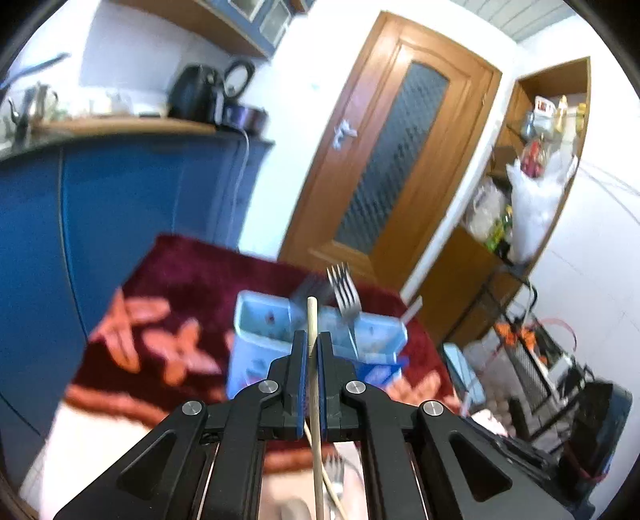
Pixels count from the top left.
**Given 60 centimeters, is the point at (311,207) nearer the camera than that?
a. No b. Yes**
a.

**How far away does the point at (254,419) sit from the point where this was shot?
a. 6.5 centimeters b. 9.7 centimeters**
a.

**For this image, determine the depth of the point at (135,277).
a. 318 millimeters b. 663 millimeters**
a.

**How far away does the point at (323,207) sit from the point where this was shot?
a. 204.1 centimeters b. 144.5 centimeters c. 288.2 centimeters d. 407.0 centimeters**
b.

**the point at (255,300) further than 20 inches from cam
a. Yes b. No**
b.

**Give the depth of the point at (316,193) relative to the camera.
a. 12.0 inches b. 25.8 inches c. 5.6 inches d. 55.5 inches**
d.

